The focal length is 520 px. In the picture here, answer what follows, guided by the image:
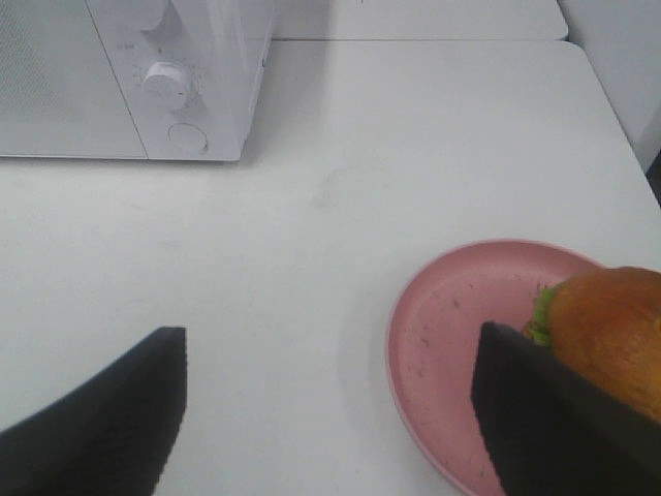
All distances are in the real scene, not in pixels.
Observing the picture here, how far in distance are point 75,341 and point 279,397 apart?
169mm

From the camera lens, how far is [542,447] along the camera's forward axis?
89 millimetres

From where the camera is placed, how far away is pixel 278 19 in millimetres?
704

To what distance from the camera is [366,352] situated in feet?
1.307

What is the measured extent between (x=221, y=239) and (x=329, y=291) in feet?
0.374

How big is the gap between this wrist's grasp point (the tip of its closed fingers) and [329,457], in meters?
0.262

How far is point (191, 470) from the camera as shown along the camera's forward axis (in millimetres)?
349

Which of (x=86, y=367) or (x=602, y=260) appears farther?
(x=602, y=260)

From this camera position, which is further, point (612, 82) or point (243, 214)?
point (612, 82)

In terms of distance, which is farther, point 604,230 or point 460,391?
point 604,230

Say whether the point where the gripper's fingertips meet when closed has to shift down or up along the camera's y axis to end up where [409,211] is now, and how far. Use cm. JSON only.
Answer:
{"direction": "up", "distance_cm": 4.7}

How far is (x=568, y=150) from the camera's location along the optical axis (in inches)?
21.16

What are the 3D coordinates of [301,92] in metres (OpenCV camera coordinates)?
(-0.035, -0.159, 0.604)

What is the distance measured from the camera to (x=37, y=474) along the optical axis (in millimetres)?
63

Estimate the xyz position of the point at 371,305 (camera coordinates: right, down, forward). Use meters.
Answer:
(0.033, 0.063, 0.424)

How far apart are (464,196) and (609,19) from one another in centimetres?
29.4

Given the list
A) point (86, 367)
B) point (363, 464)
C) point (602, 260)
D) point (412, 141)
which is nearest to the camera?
point (363, 464)

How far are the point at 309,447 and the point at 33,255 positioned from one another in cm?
29.9

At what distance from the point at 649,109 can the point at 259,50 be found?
409 millimetres

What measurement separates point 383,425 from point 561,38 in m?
0.551

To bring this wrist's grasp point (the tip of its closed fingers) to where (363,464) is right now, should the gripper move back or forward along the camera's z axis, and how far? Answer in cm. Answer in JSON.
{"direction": "forward", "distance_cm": 22.8}

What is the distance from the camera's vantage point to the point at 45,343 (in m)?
0.409

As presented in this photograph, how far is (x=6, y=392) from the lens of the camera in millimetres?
386

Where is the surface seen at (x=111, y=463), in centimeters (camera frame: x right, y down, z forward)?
(-3.4, 3.6, 8.1)

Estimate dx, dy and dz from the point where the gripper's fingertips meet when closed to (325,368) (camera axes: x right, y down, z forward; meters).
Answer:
(-0.004, 0.075, 0.270)

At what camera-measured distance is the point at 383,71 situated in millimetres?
625

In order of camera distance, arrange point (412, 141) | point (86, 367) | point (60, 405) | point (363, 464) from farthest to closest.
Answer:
point (412, 141), point (86, 367), point (363, 464), point (60, 405)
